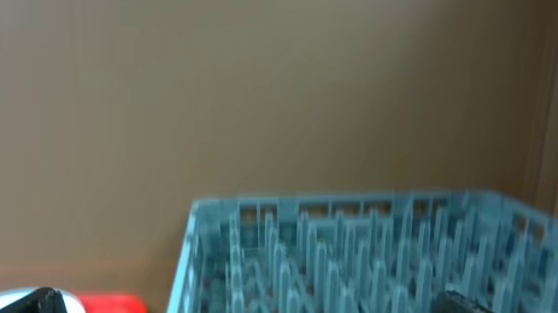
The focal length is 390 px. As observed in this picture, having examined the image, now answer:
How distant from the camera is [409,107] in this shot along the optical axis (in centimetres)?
62.9

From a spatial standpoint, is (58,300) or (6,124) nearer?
(58,300)

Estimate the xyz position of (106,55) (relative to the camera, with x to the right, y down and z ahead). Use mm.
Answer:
(-248, -145, 545)

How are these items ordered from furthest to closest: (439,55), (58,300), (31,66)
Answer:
(439,55)
(31,66)
(58,300)

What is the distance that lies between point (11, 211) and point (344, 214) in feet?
1.728

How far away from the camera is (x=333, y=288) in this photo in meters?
0.427

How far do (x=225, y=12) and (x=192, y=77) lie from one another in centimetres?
10.4

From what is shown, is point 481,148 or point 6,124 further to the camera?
point 481,148

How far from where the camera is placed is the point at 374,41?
0.597 meters

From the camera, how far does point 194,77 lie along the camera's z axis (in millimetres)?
570

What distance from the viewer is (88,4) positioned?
52.7 centimetres

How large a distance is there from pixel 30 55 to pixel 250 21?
1.041ft

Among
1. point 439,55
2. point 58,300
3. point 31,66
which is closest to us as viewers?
point 58,300

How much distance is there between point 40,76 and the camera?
1.762 ft

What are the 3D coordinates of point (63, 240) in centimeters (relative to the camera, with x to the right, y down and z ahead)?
(-34.7, 13.5, 59.7)

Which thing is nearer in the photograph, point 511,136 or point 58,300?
point 58,300

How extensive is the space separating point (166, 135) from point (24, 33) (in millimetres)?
243

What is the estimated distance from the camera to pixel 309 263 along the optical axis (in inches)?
21.32

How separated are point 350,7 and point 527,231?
393mm

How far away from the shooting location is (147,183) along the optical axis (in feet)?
1.953

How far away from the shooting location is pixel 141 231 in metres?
0.612

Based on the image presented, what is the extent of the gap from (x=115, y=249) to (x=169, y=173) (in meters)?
0.158

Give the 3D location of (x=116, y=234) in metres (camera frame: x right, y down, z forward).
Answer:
(-0.262, 0.125, 0.607)
